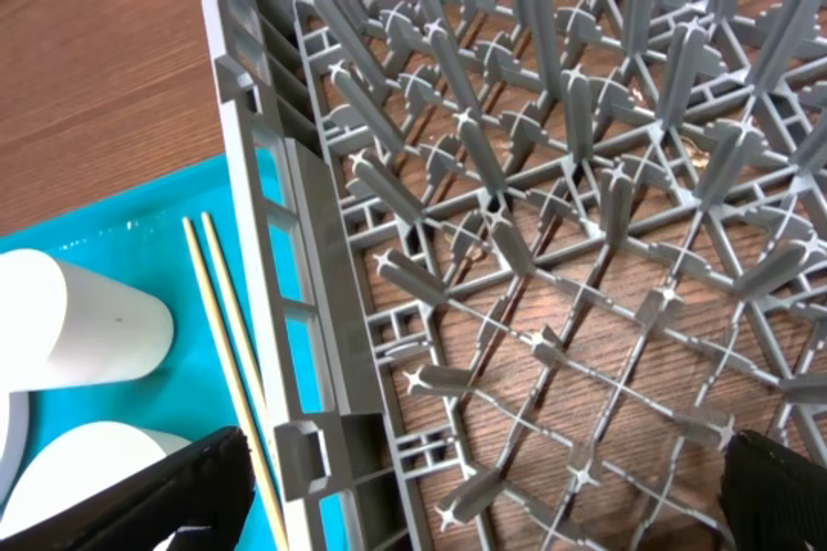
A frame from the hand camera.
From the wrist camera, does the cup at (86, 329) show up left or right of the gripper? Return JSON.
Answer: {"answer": "left"}
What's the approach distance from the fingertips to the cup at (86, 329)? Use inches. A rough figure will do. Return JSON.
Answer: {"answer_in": 6}
